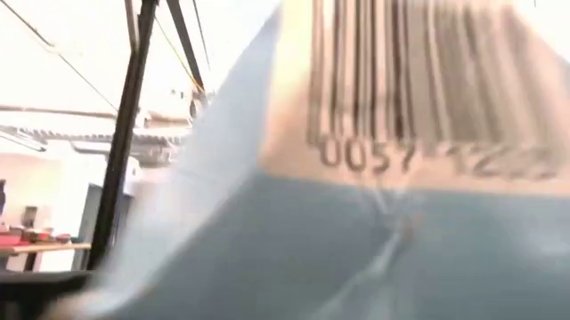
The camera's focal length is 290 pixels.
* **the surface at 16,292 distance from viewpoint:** 34 mm
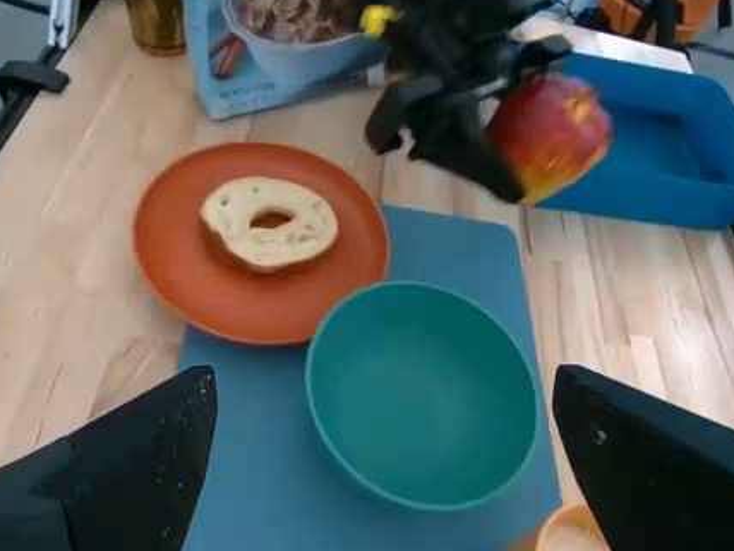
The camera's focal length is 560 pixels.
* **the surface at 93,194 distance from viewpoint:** 458 mm
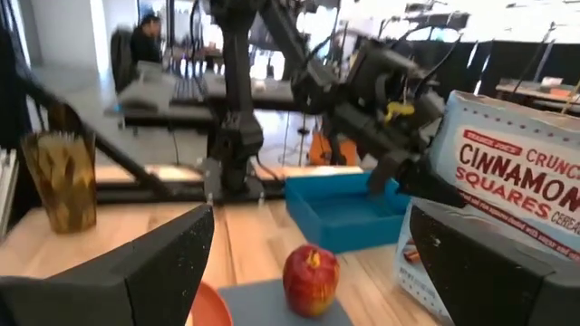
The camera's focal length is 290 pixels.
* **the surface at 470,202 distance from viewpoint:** 324 mm
